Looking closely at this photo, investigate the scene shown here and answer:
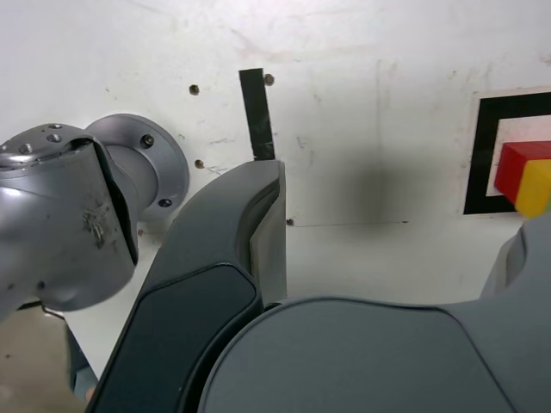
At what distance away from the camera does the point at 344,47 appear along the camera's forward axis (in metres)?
0.256

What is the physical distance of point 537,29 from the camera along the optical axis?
0.238 m

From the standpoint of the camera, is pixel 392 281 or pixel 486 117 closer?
pixel 486 117

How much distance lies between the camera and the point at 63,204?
0.199 metres

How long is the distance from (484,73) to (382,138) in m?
0.087

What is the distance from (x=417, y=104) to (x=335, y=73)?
0.236ft

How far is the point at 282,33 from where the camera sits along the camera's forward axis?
0.256 m

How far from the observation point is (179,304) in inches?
2.71

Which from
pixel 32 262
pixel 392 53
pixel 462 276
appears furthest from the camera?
pixel 462 276

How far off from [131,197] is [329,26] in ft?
0.647

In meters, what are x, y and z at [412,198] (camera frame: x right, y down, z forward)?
(0.129, -0.008, 0.308)

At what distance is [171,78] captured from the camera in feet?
0.918

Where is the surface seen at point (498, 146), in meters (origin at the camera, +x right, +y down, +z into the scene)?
(0.189, -0.051, 0.279)

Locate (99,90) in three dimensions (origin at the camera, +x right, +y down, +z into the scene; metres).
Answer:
(-0.151, -0.101, 0.290)

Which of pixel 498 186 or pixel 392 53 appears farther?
pixel 498 186

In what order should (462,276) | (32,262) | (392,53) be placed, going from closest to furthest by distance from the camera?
(32,262), (392,53), (462,276)

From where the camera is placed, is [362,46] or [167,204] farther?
[167,204]

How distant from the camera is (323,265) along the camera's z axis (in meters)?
0.354

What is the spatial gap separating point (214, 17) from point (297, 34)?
6.5 centimetres

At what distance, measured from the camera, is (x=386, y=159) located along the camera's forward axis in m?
0.294

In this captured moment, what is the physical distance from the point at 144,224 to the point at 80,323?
0.194 meters

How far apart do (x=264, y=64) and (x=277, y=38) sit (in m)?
0.022

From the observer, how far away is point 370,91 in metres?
0.269
